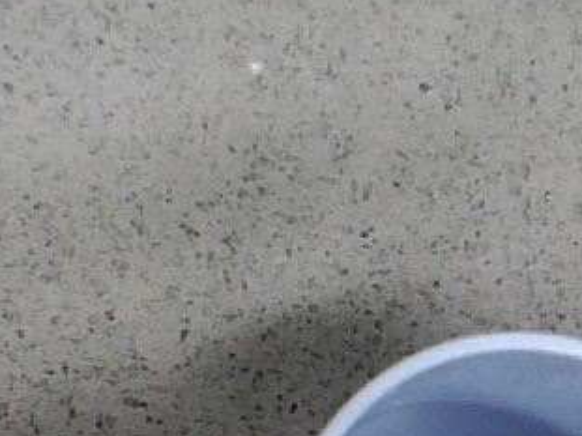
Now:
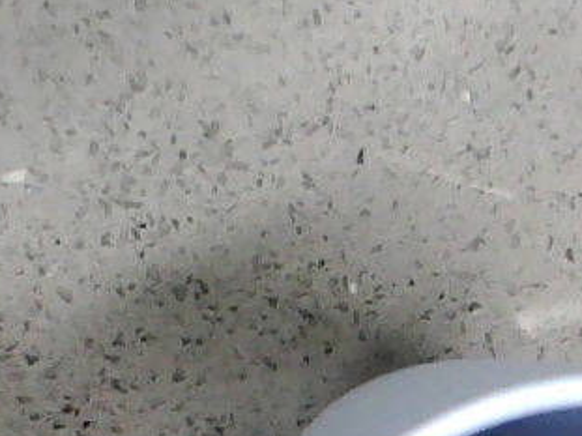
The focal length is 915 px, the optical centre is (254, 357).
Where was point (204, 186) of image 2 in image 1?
out of view
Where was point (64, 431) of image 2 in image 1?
out of view
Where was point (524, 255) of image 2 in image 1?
out of view
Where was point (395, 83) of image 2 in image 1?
out of view
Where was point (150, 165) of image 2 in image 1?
out of view
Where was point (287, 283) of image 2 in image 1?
out of view
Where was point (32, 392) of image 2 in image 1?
out of view
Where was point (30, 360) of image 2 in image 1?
out of view
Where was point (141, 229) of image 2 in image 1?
out of view
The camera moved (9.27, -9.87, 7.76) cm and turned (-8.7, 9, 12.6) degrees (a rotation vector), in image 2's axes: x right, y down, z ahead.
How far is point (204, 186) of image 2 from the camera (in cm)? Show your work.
Same point in image 1: out of view, so can't triangulate
Depth by eye ≈ 19.3 cm
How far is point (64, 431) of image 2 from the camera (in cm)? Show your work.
Same point in image 1: out of view, so can't triangulate
Depth by eye ≈ 18.5 cm
